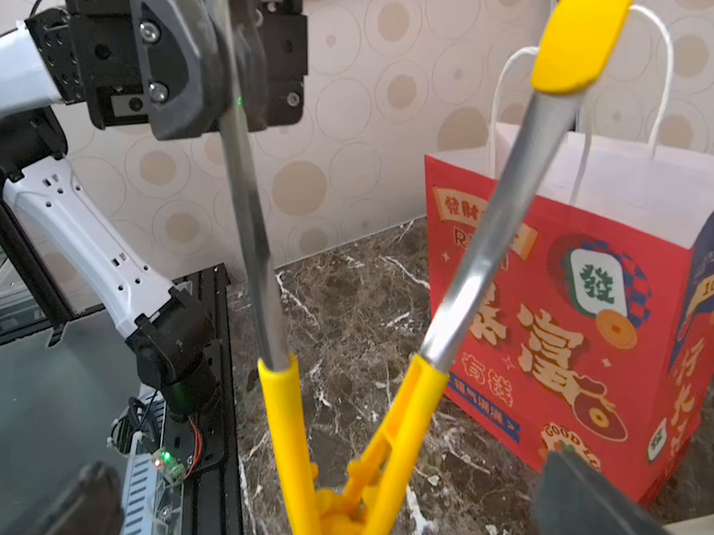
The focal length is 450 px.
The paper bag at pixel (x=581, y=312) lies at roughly 32 cm from the camera.
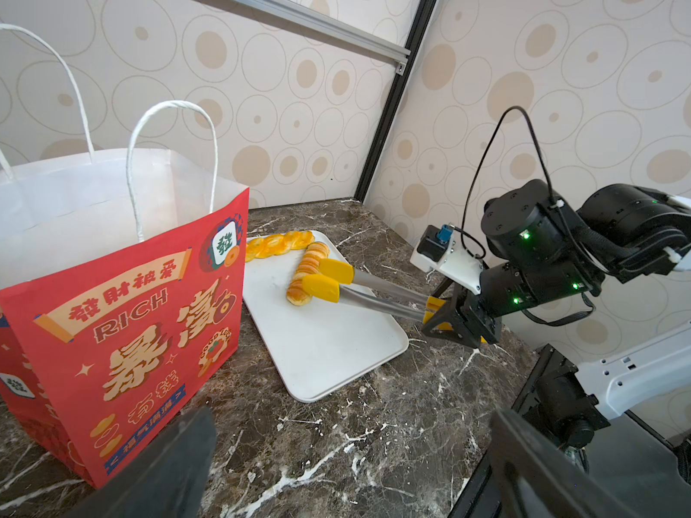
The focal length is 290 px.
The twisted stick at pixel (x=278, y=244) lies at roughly 65 cm from the camera.
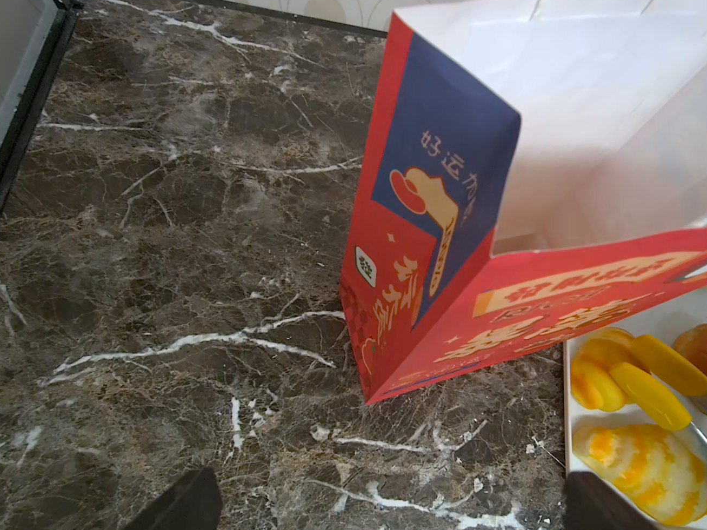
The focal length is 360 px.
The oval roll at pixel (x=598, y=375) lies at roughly 34 cm from the camera.
